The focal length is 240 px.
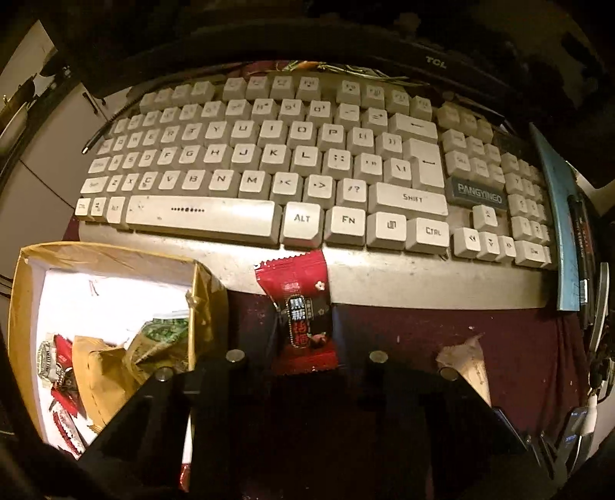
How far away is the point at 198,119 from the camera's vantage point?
0.440 ft

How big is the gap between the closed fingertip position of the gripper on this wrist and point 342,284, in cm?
2.8

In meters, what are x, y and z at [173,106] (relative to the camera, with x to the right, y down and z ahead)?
(-0.103, -0.115, 0.136)

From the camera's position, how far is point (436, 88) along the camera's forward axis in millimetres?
139

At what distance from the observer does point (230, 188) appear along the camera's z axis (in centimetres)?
12.4

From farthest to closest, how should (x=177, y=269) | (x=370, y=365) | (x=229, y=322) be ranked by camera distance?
(x=229, y=322) → (x=177, y=269) → (x=370, y=365)

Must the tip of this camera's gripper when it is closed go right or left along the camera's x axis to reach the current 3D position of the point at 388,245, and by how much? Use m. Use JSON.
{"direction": "right", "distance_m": 0.045}

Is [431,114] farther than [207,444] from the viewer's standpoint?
Yes

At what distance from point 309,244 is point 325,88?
113 millimetres

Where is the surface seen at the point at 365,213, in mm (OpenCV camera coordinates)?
(31, -21, 120)

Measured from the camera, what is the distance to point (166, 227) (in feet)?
0.40

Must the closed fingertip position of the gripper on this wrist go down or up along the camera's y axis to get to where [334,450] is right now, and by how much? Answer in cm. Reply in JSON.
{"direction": "down", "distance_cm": 7.5}

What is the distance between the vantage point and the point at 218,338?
0.10 metres

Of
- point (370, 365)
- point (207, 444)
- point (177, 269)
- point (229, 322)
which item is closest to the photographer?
point (207, 444)

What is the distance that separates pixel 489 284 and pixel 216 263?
181 mm

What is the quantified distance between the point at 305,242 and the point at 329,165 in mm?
46

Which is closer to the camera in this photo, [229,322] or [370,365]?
[370,365]

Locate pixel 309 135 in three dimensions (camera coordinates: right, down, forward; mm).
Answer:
(2, -70, 128)

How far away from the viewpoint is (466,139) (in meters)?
0.13

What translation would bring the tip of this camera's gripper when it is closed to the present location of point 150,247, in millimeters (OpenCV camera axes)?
(-104, -39, 4)

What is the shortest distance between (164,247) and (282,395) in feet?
0.38

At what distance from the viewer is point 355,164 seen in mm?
129

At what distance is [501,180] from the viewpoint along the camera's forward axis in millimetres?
125

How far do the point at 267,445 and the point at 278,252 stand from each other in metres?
0.11

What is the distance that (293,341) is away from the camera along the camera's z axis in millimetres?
112

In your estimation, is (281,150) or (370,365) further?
(281,150)
